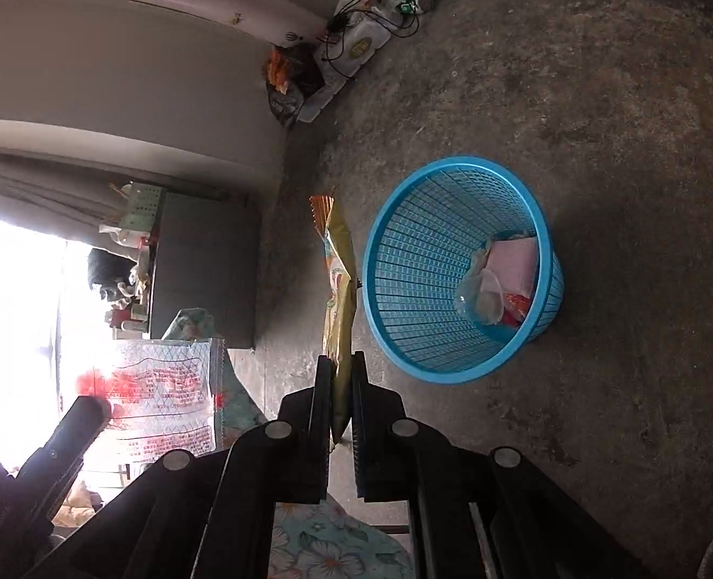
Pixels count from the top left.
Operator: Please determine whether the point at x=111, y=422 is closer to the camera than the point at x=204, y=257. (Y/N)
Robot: Y
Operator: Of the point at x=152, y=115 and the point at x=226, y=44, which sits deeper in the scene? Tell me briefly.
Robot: The more distant is the point at x=226, y=44.
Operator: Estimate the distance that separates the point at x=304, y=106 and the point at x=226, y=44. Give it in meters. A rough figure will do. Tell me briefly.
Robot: Straight line: 0.60 metres.
